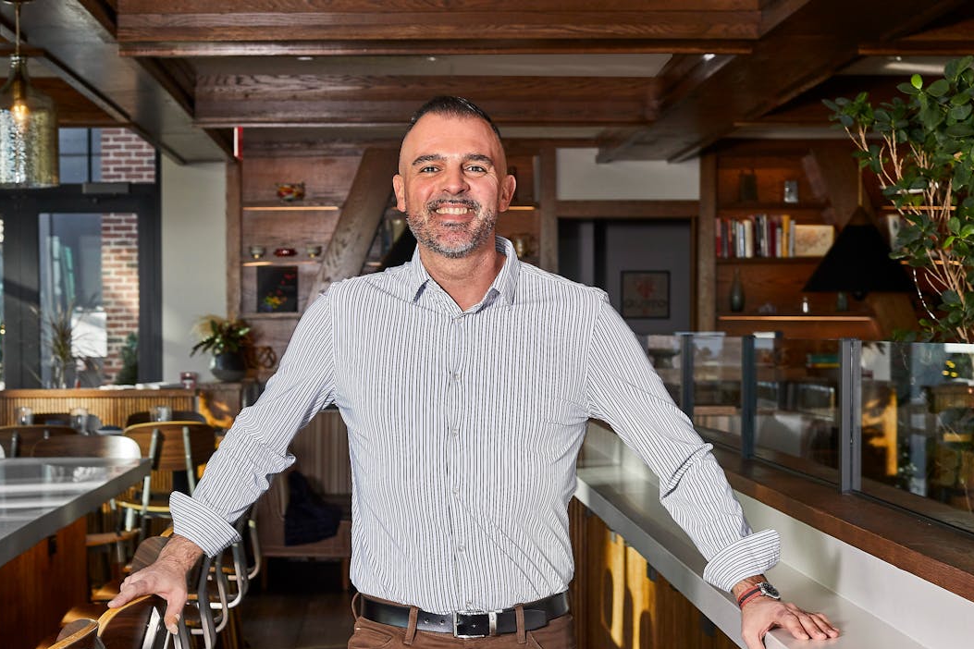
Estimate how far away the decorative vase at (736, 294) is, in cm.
1062.5
